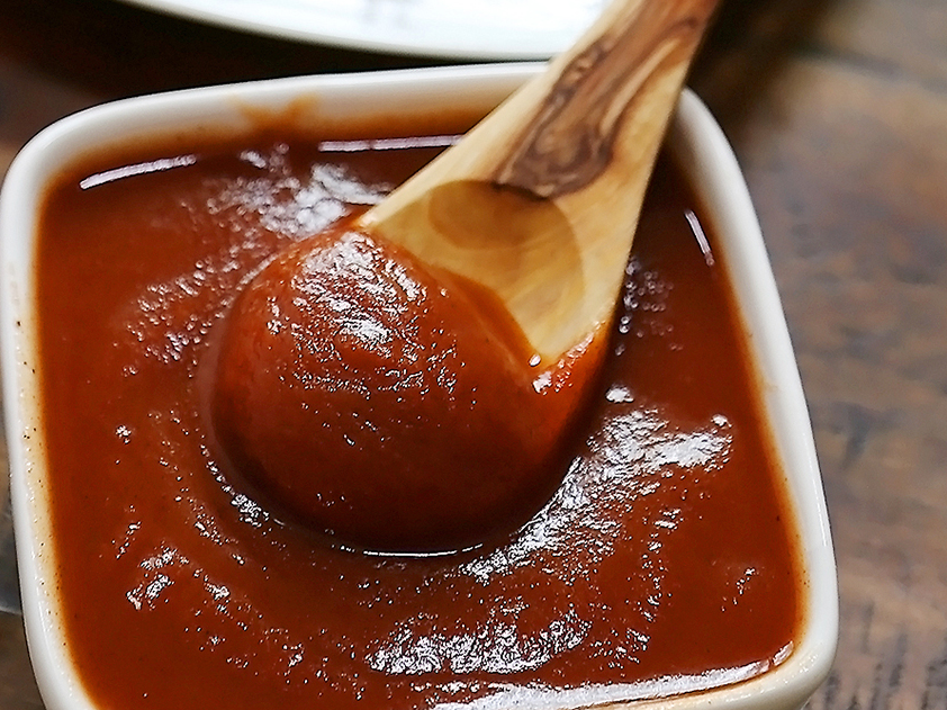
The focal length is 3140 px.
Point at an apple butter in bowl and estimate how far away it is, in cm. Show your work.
Pixel: (373, 625)
Opposite edges: (6, 345), (830, 656)
Size in pixels = sqrt((830 - 6)^2 + (656 - 345)^2) = 881 px
True size ≈ 10.5 cm
Distance = focal length * true size / size in pixels = 3140 * 10.5 / 881 = 37.4 cm
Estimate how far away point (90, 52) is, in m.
0.45
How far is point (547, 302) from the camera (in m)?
0.39
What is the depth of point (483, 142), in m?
0.40
